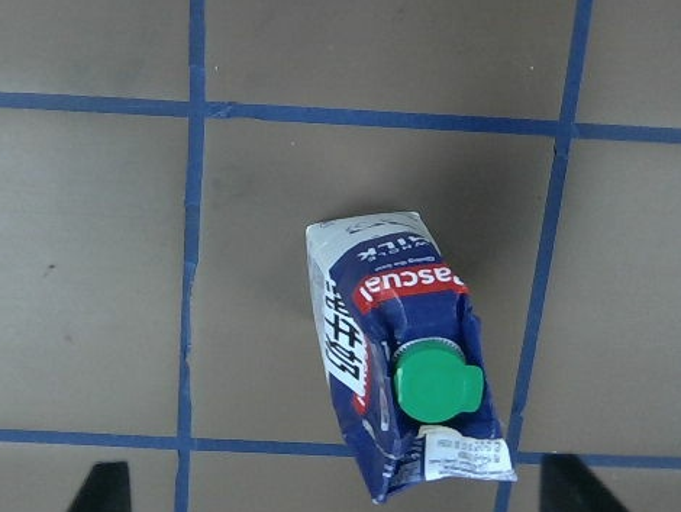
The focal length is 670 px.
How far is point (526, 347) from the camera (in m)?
0.47
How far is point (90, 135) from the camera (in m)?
0.43
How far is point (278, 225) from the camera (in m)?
0.45
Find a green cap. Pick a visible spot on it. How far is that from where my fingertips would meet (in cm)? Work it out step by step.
Where the fingertips would meet: at (330, 472), depth ≈ 16.0 cm
Green cap: at (438, 387), depth ≈ 26.7 cm
Forward = object depth - fingertip depth = 26.7 - 16.0 = 10.7 cm
Right of the fingertips ≈ 5.0 cm
Down from the fingertips ≈ 0.5 cm
Distance = √(forward² + right² + down²) = √(10.7² + 5.0² + 0.5²) = 11.8 cm
